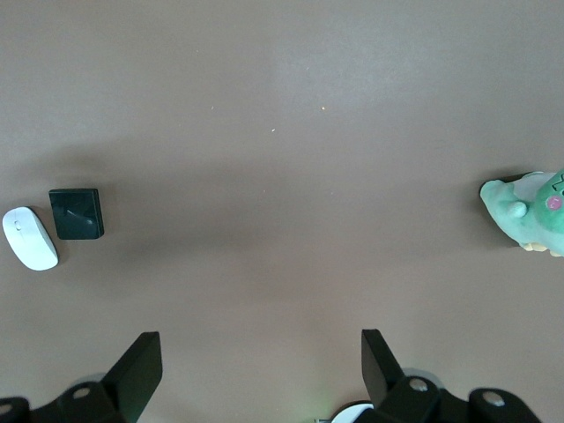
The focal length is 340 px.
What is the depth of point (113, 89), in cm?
51.3
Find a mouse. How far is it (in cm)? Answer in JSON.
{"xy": [29, 239], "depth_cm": 55.7}
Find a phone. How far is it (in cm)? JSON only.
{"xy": [75, 214], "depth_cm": 54.6}
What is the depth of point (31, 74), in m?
0.508
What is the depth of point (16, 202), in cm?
56.3
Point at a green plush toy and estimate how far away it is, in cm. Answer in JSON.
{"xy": [527, 212], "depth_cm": 46.5}
